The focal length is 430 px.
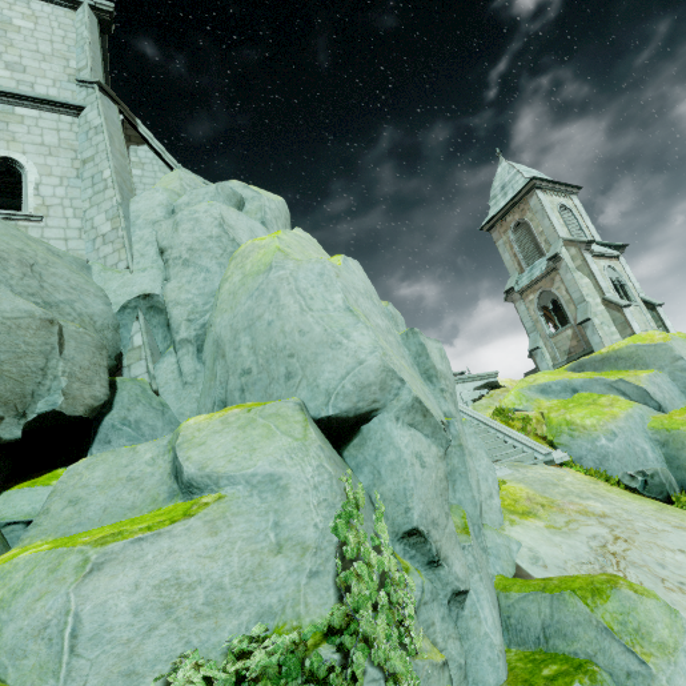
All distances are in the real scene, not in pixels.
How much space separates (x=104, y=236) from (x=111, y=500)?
28.0 ft

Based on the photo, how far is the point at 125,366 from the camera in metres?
10.1

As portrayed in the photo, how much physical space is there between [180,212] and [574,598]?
1109 cm

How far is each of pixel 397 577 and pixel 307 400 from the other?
2.56 meters

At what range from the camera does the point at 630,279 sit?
28049 mm

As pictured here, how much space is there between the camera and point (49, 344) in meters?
7.09

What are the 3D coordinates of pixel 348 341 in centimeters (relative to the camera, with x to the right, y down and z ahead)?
(9, -2, 618)

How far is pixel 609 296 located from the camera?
2560 centimetres

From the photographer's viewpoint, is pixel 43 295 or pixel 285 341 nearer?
pixel 285 341

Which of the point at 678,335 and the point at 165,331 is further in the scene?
the point at 678,335

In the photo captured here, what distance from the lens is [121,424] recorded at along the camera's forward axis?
327 inches

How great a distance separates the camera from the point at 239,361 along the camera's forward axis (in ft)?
22.2

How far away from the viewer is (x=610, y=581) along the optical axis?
6.42 m

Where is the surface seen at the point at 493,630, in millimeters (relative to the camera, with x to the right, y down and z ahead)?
(2179, 4136, 6055)

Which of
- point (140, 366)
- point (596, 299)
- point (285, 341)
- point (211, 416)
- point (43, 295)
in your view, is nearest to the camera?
point (211, 416)

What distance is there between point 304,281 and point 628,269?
30126mm

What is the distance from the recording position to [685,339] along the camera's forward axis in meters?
18.3

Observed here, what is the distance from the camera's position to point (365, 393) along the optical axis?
19.8 feet

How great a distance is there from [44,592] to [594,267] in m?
30.4

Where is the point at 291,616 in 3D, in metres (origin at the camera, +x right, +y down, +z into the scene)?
(-0.46, 2.49, 3.95)

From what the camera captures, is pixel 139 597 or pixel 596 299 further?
pixel 596 299

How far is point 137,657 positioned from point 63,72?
16.8 meters

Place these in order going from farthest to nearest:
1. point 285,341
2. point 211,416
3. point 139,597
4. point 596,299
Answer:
point 596,299
point 285,341
point 211,416
point 139,597
